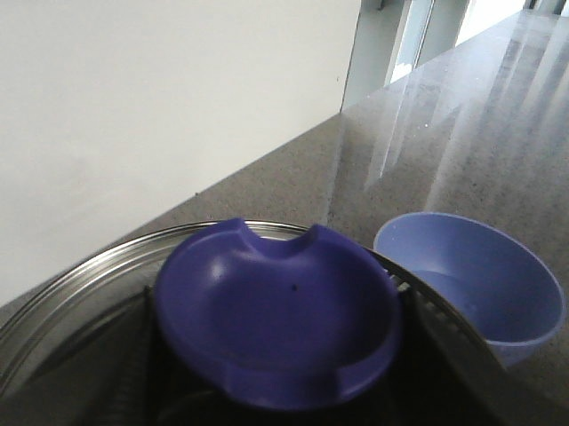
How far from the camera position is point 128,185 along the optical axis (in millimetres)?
411

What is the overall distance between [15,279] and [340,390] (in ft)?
1.126

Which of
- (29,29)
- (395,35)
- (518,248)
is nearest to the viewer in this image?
(29,29)

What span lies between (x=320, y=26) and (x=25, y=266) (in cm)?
44.6

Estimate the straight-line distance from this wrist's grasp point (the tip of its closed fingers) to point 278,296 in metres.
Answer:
0.006

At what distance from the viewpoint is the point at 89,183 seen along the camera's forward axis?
0.373m

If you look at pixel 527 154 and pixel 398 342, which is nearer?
pixel 398 342

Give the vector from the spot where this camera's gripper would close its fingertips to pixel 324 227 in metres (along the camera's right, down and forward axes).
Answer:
(0.012, -0.023, 0.016)

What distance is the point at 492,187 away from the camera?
59.4cm

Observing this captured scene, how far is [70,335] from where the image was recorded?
14.9cm

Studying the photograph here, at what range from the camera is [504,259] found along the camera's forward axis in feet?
1.300

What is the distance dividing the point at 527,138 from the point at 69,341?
0.775m

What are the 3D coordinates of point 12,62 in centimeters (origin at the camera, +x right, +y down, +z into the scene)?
(-17.6, -8.6, 28.7)

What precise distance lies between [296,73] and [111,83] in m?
0.287

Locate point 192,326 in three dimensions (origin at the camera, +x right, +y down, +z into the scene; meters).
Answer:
(-0.021, 0.030, 0.101)

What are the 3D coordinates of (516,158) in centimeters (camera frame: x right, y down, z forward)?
(35.4, -5.7, 67.7)

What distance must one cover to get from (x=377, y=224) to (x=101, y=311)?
37.7 centimetres

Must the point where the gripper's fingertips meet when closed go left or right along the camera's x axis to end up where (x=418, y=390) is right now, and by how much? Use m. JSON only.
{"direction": "right", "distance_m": 0.029}

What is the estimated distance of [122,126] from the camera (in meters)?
0.378

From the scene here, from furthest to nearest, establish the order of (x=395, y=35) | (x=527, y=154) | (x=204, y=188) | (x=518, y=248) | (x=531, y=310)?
(x=395, y=35) → (x=527, y=154) → (x=204, y=188) → (x=518, y=248) → (x=531, y=310)

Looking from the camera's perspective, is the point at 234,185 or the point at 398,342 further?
the point at 234,185

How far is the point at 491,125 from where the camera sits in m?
0.770

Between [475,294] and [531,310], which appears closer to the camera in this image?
[531,310]

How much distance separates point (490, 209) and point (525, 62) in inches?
30.16

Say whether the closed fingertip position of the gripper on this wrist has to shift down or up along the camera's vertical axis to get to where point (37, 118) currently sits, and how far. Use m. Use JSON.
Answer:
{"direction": "up", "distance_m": 0.088}

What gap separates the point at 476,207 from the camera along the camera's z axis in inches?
21.62

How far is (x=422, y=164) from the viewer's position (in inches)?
24.66
